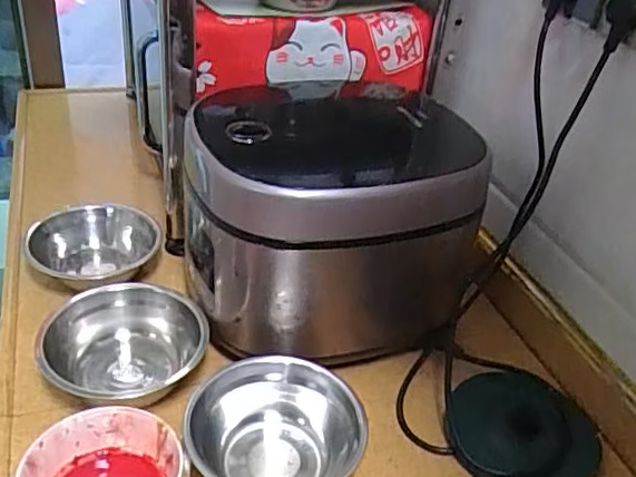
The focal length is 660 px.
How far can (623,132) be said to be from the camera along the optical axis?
0.601 meters

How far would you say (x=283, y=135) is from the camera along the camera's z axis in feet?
2.812

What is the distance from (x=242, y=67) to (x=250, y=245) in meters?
0.311

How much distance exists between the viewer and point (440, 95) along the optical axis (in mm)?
851

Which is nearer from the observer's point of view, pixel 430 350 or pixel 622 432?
pixel 622 432

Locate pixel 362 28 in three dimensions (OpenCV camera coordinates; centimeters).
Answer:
(5.6, -26.4, 83.4)

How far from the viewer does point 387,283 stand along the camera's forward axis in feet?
2.093

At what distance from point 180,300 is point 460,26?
0.474 m

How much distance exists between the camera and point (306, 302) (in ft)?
2.026

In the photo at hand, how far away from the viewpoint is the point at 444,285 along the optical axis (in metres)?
0.678

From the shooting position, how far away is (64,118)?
115.9 cm

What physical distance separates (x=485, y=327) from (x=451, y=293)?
0.094 m

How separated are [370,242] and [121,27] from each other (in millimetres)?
784

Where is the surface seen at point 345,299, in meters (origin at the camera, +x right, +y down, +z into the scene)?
(0.026, 0.058, 0.631)

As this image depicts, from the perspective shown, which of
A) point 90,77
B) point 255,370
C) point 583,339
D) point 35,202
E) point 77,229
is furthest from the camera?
point 90,77

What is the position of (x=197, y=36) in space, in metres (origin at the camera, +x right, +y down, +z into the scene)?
(-0.138, -0.231, 0.760)

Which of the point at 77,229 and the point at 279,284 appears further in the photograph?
the point at 77,229

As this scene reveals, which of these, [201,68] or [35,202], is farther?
[35,202]

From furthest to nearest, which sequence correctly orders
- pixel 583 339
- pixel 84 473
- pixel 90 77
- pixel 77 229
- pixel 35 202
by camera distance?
1. pixel 90 77
2. pixel 35 202
3. pixel 77 229
4. pixel 583 339
5. pixel 84 473

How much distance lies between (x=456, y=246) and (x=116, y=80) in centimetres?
83.4

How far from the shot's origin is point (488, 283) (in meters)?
0.760

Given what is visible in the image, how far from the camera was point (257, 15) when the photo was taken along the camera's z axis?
795mm

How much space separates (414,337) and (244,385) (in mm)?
198
